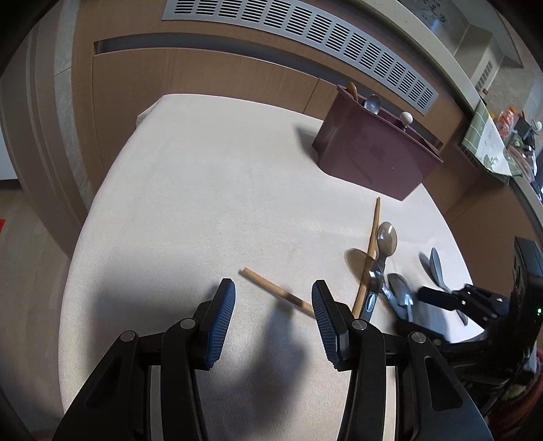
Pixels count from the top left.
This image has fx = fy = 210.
Q1. For my depth test, please say which of the spot at <275, 226> and the spot at <120, 105> is the farther object.
A1. The farther one is the spot at <120, 105>.

Q2. In three-dimensional space, how far apart are the spot at <275, 226> and the spot at <120, 105>?
A2. Looks like 40 centimetres.

Q3. Find the distance between the spot at <328, 345> and the spot at <406, 138>.
A3. My estimate is 26 centimetres.

